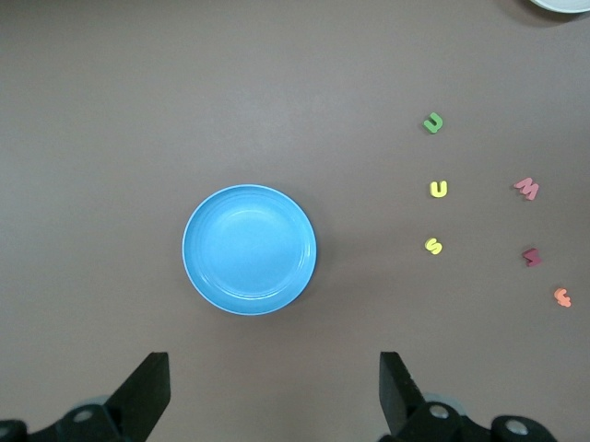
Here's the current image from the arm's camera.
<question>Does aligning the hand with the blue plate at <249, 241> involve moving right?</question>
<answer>no</answer>
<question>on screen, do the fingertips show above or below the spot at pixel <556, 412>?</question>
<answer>above</answer>
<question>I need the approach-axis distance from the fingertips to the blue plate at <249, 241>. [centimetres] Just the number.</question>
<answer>38.1</answer>
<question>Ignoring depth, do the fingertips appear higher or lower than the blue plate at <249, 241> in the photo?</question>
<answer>lower</answer>
